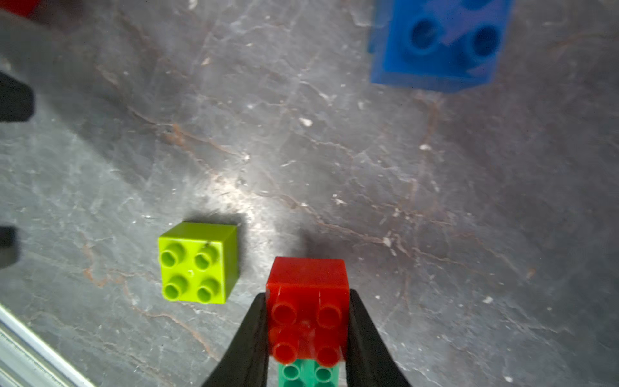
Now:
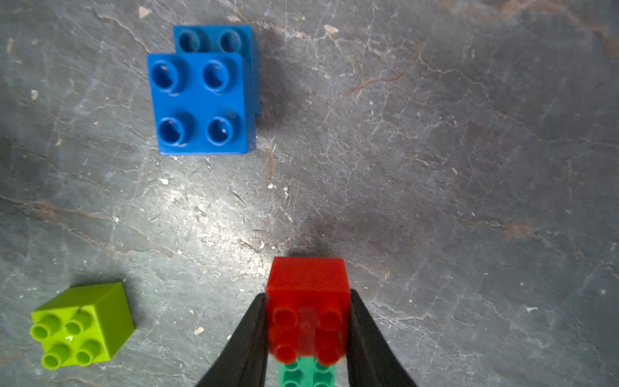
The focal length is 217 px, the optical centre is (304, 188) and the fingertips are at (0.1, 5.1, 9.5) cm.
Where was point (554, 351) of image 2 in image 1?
out of view
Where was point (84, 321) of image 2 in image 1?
[211, 257]
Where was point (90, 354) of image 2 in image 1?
[211, 292]
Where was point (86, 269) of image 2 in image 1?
[203, 205]
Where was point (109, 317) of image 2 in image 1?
[227, 258]
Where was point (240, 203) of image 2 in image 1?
[385, 160]
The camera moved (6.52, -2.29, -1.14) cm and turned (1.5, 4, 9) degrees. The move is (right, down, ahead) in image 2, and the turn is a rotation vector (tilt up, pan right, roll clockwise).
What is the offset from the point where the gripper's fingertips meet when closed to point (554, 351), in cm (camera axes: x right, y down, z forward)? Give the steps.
Match in image 1: out of view, so can't triangulate
Depth by eye ≈ 14.8 cm
Right of the camera ≈ 17.0 cm
Down from the camera ≈ 10.4 cm
Offset = (right, down, depth) - fingertips = (17.0, 10.4, 14.8) - (0.1, 5.1, 9.5) = (16.9, 5.3, 5.3) cm
Between the fingers? no
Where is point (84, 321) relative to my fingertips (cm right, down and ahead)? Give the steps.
Match in image 1: (211, 257)
Lens distortion: small
Corrected for the turn = (211, 257) rotated by (-1.5, -4, -9) degrees = (205, 281)
Parallax in x = 205 - 84 = 121 px
Pixels from centre = 205 - 304 = -99 px
Depth = (focal length * move right - pixels from centre * move ahead) / parallax = (217 * 6.52 - (-99) * (-1.14)) / 121 = (1414.84 - 112.86) / 121 = 1301.98 / 121 = 10.8 cm
Right of the camera ≈ -11.0 cm
Down from the camera ≈ 6.3 cm
Offset = (right, down, depth) - fingertips = (-11.0, 6.3, 10.8) - (0.1, 5.1, 9.5) = (-11.1, 1.2, 1.3) cm
Between the fingers? no
